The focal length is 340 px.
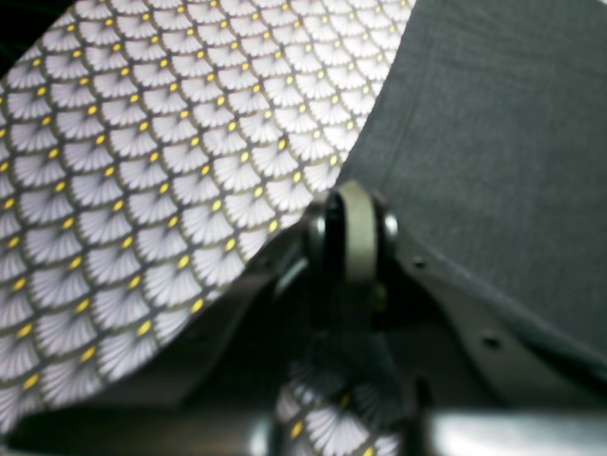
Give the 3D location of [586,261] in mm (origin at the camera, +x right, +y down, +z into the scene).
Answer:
(193, 23, 212)

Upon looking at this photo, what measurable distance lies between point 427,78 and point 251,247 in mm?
207

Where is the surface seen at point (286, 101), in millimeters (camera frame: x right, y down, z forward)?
(-12, -98, 271)

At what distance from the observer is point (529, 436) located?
3.6 cm

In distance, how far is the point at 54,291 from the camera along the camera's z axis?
21.2cm

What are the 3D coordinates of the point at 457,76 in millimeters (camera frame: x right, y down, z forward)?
(134, -132, 286)

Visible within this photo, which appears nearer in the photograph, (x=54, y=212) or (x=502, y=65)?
(x=54, y=212)

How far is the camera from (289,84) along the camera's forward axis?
278 millimetres

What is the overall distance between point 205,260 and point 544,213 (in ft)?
0.768

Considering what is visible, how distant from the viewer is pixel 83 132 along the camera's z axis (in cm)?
25.7

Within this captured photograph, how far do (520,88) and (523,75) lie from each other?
1.9 centimetres

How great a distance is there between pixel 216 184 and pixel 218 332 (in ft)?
0.612

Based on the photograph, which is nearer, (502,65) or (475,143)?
(475,143)

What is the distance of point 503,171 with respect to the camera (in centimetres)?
24.2

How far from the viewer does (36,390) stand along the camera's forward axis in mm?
190

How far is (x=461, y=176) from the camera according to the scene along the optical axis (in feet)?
0.792

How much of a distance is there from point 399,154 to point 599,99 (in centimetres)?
20.0

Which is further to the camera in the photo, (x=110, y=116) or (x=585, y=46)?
(x=585, y=46)

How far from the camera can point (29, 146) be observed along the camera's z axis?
25.1 cm

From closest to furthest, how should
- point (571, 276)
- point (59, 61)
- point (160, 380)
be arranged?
point (160, 380)
point (571, 276)
point (59, 61)

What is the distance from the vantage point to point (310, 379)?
18.9 cm

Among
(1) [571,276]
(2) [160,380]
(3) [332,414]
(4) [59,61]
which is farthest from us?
(4) [59,61]

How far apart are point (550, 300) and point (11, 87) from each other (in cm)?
39.9
